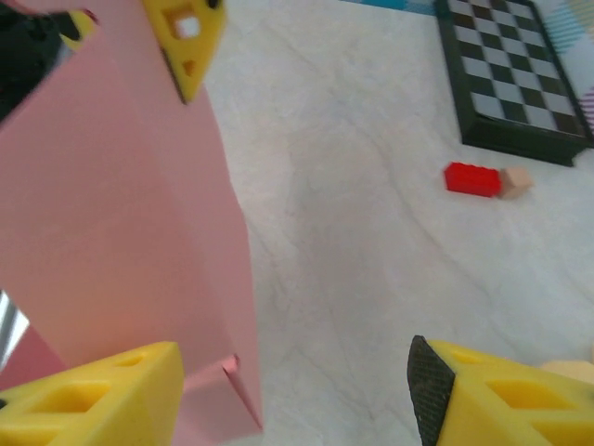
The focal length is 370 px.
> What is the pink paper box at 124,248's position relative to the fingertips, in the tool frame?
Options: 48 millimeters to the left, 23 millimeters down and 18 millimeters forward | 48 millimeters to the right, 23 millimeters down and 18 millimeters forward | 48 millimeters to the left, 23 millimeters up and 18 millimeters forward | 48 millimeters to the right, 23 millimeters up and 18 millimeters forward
48 millimeters to the left, 23 millimeters up and 18 millimeters forward
